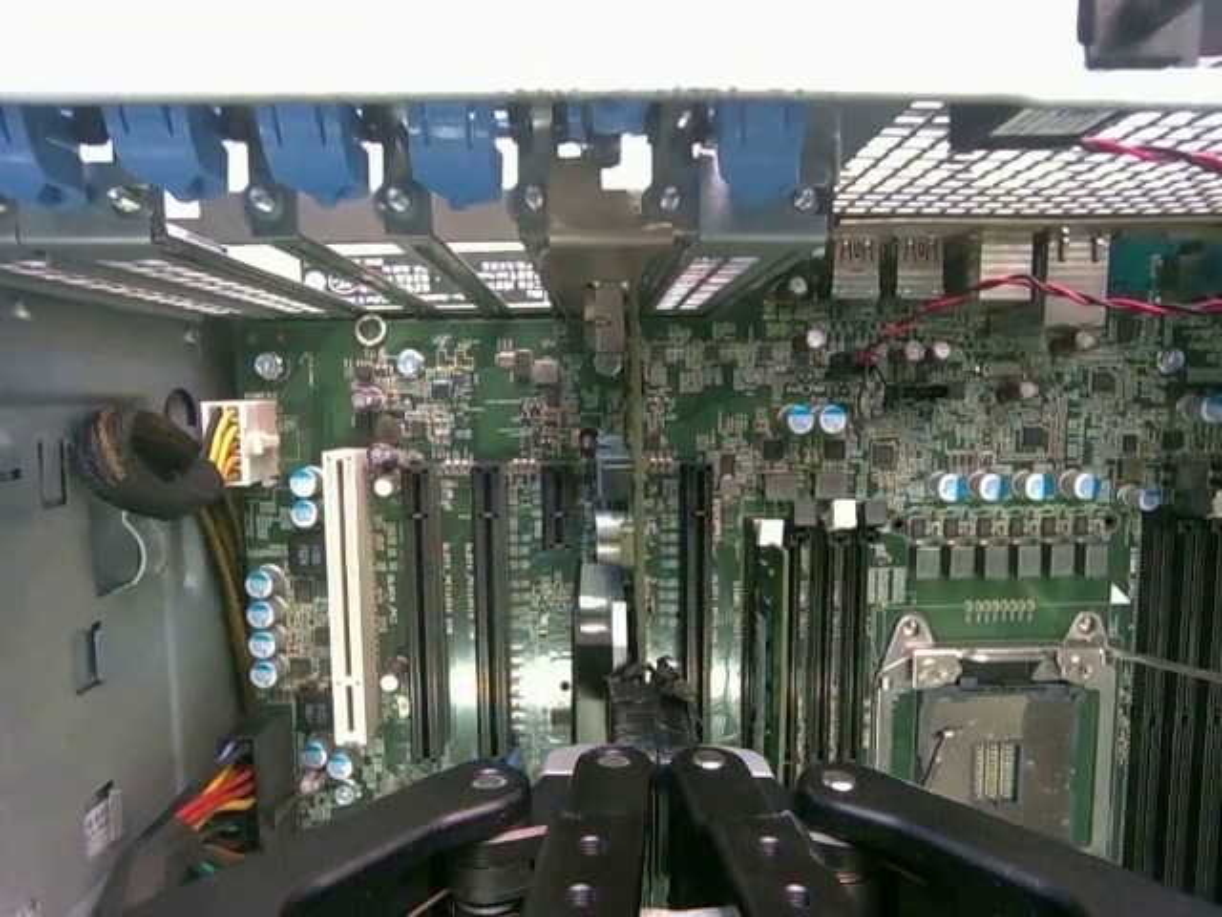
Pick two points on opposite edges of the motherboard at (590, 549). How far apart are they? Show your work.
True size ~ 27.6 cm
Endpoints: (248, 536), (1149, 572)
Apparent size = sqrt((1149 - 248)**2 + (572 - 536)**2) = 902 px
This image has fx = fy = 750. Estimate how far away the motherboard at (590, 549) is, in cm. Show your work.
Depth = focal length * true size / apparent size = 750 * 27.6 / 902 = 22.9 cm
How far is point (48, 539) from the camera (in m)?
0.157
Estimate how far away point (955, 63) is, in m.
0.072
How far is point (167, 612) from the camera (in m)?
0.199
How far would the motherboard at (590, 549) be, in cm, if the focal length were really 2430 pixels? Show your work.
Depth = focal length * true size / apparent size = 2430 * 27.6 / 902 = 74.4 cm
